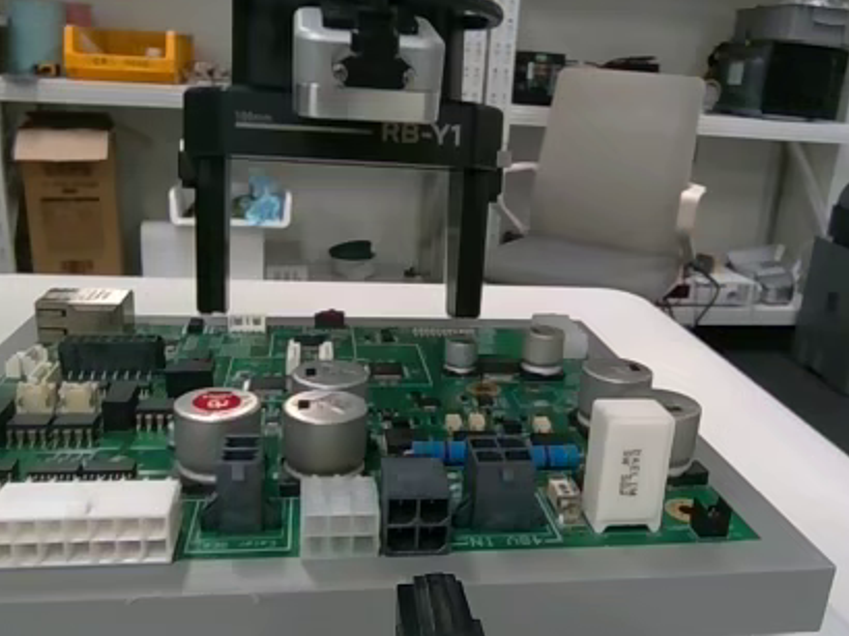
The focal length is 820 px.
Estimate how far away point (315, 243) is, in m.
2.898
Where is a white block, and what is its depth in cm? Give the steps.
Pixel: (628, 467)
Opposite edges: (621, 525), (635, 400)
Size in pixels = sqrt((635 - 621)^2 + (525 - 400)^2) = 126 px
True size ≈ 2.6 cm
Depth = focal length * true size / size in pixels = 820 * 2.6 / 126 = 16.9 cm
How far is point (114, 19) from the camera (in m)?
2.654
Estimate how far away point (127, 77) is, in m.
2.333
